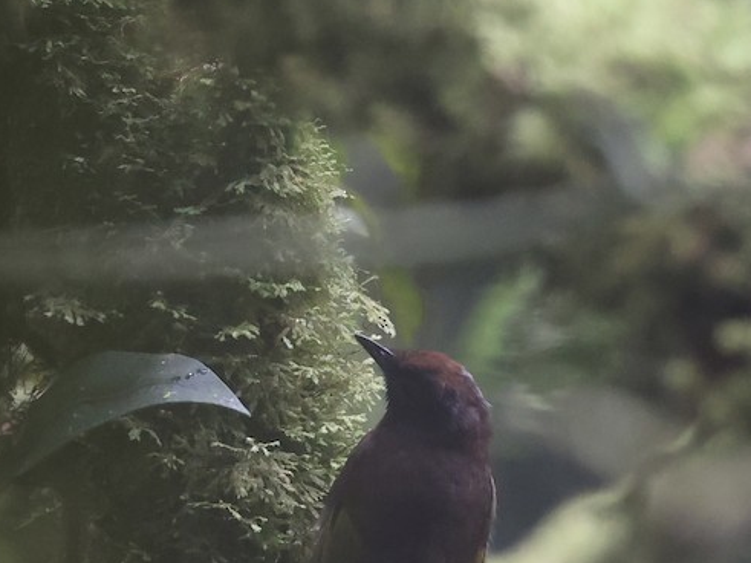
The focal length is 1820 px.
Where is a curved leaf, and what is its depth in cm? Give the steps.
Pixel: (110, 398)
Edge pixels: (2, 458), (208, 367)
Apparent size = sqrt((208 - 2)^2 + (458 - 367)^2) = 225 px
Physical size ≈ 8.9 cm
Distance = focal length * physical size / apparent size = 1820 * 8.9 / 225 = 72.0 cm
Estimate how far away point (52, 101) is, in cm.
75.0
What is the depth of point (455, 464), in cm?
78.8
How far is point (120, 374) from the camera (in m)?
0.723
